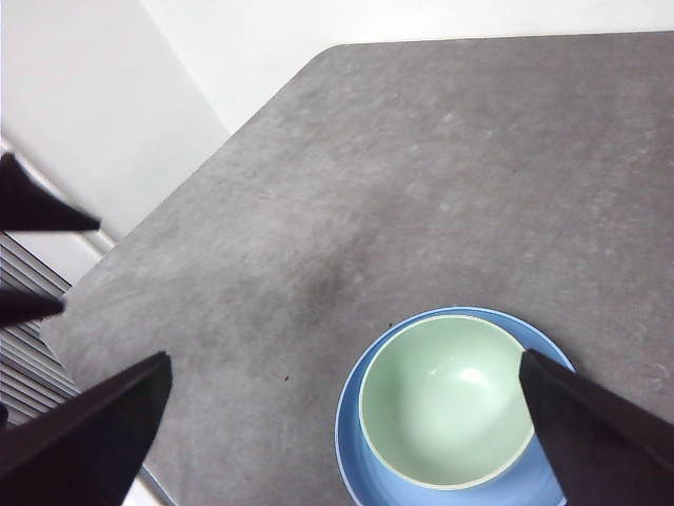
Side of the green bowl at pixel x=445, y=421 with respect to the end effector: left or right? Right.
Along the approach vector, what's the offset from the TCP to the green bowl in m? About 0.214 m.
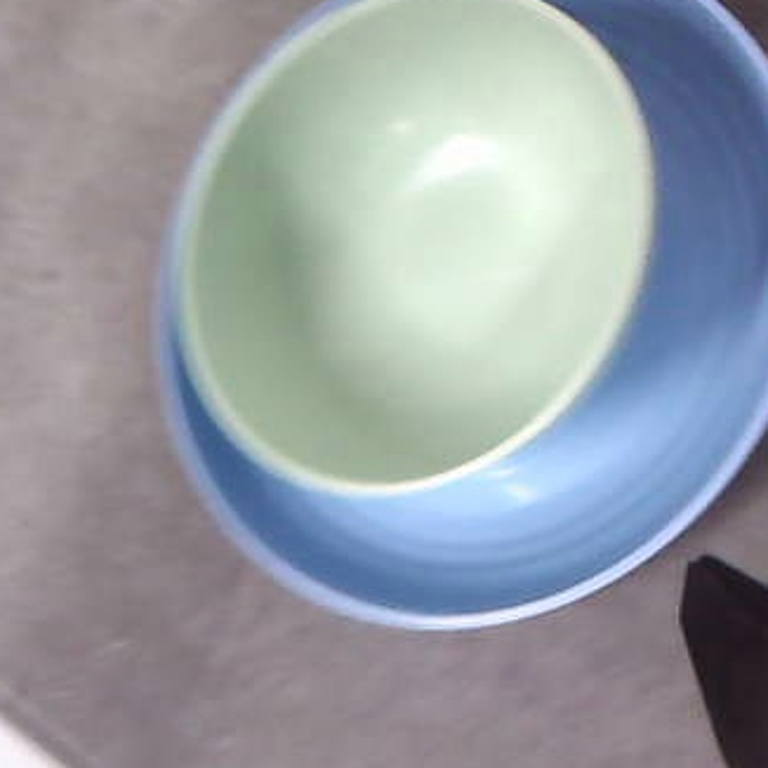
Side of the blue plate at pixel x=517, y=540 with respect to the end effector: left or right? Right.
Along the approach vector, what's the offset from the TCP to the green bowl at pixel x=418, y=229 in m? About 0.217 m.
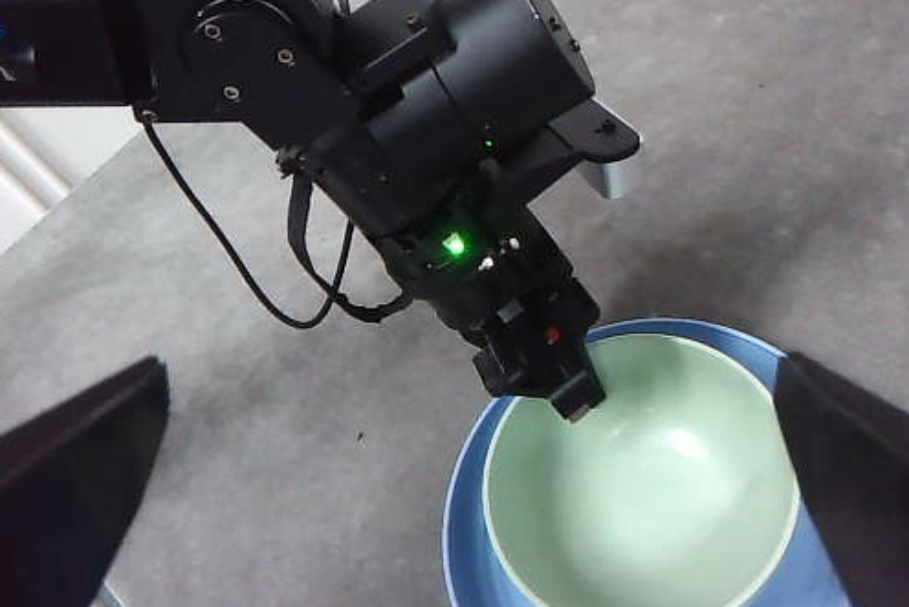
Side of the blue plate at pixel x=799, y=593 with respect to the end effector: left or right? Right.
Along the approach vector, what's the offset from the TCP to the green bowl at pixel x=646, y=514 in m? About 0.205 m.
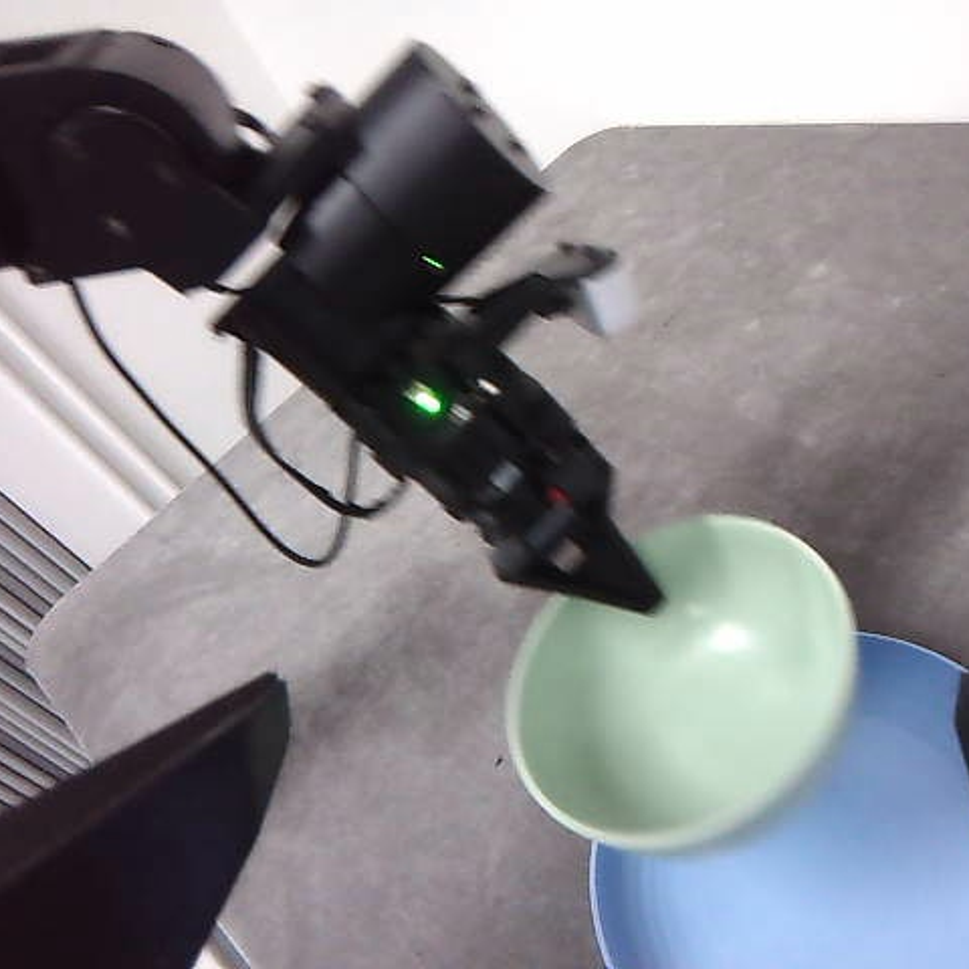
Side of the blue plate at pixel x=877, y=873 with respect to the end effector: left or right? Right.
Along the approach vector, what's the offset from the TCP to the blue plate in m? About 0.191 m.
